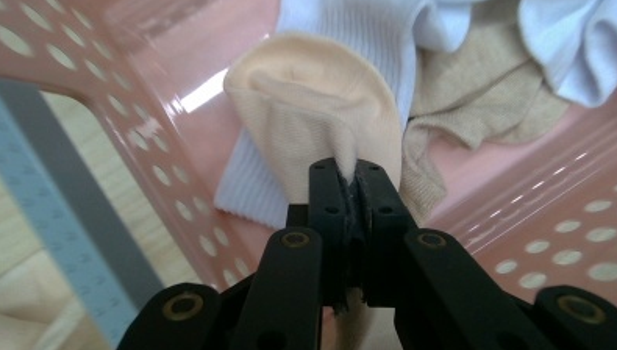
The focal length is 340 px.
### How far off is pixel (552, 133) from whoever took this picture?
15.4 cm

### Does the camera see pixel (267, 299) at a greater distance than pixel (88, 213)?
no

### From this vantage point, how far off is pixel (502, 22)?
13.2 cm

